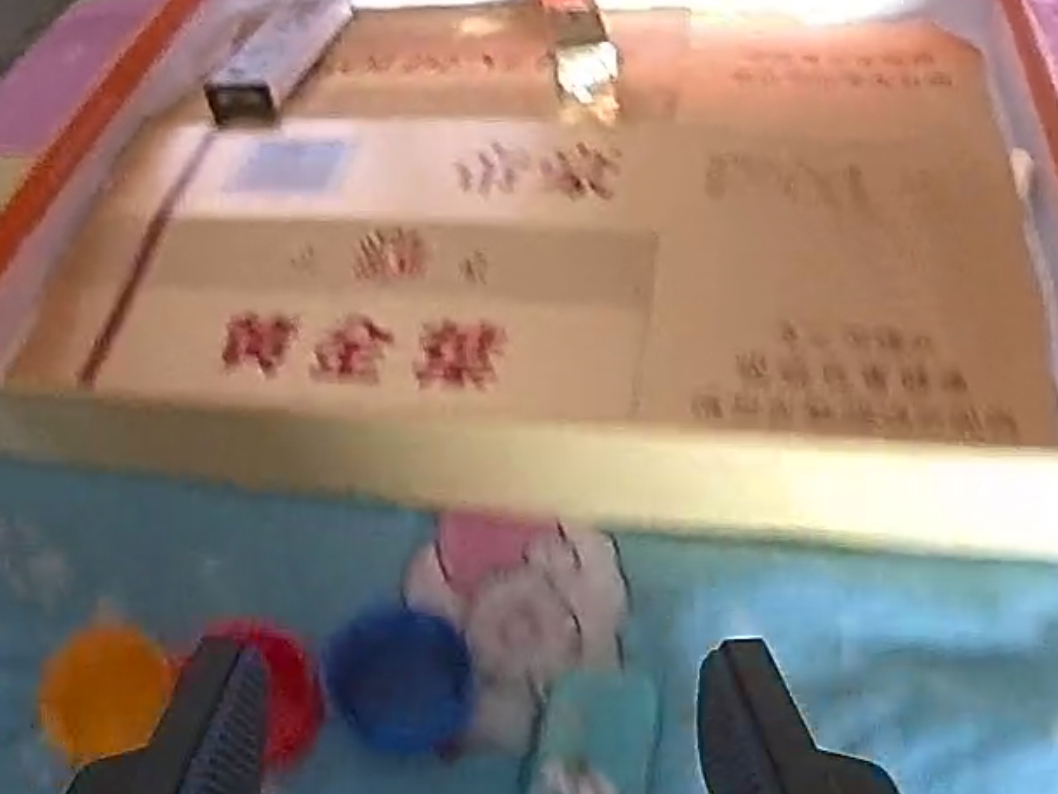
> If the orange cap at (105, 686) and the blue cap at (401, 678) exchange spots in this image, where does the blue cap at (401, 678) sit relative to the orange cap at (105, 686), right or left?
left
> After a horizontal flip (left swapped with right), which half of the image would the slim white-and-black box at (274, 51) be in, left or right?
right
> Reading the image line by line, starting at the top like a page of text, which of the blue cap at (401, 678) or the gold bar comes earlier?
the gold bar
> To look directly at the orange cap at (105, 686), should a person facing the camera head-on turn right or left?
right
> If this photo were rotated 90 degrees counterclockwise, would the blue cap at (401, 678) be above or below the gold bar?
below
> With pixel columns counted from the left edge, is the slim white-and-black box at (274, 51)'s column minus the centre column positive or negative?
negative
